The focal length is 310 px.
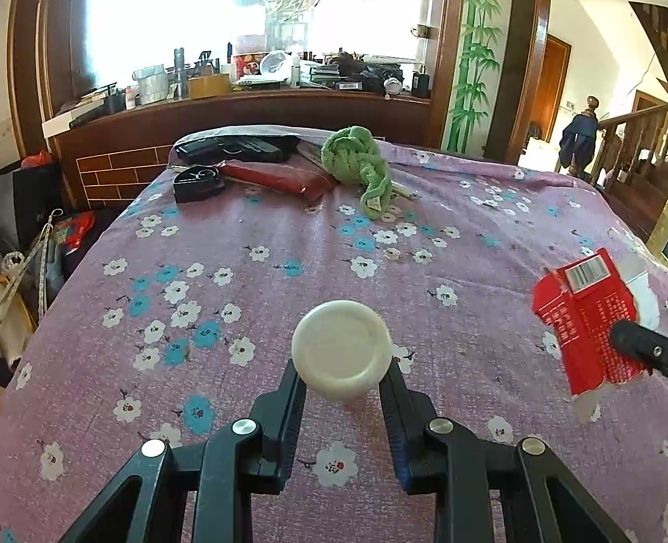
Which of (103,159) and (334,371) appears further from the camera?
(103,159)

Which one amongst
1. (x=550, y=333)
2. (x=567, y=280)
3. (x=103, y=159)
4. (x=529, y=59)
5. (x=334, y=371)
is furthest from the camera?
(x=103, y=159)

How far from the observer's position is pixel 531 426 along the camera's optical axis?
0.485ft

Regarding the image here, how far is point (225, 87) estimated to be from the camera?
1.985 feet

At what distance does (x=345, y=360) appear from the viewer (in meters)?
0.093

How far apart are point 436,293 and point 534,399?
0.117m

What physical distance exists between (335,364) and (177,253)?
9.14 inches

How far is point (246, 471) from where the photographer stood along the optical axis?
0.207 ft

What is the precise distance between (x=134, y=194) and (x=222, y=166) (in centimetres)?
60.9

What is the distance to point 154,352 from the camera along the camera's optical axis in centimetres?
18.0

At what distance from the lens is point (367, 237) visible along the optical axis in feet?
0.976

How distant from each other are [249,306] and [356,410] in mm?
108

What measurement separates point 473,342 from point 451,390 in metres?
0.048

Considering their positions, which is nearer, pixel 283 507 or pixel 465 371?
pixel 283 507

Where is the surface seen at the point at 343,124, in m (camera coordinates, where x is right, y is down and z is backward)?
(0.020, -0.342, -0.659)

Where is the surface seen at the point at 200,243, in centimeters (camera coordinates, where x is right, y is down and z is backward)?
(-13.0, -2.8, -27.9)

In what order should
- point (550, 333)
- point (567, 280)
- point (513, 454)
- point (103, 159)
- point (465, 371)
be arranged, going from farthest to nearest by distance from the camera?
point (103, 159) → point (550, 333) → point (465, 371) → point (567, 280) → point (513, 454)

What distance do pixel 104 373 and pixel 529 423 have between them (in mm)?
286

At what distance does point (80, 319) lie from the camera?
0.189m

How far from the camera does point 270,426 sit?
77 millimetres

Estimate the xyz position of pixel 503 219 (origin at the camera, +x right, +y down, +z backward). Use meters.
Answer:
(0.225, -0.072, -0.362)

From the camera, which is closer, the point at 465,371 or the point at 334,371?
the point at 334,371

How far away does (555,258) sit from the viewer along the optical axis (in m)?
0.302
